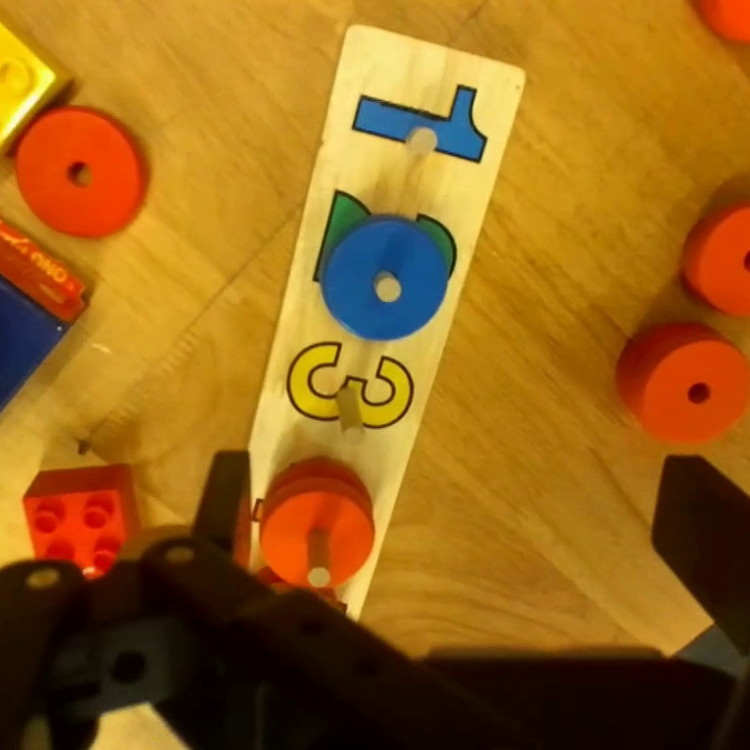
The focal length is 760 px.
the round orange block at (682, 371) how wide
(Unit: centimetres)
3.6 centimetres
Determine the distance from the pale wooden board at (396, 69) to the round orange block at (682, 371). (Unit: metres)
0.128 metres
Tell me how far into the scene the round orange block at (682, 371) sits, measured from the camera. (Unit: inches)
9.5 inches
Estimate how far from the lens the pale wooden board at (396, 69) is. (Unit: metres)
0.216 metres
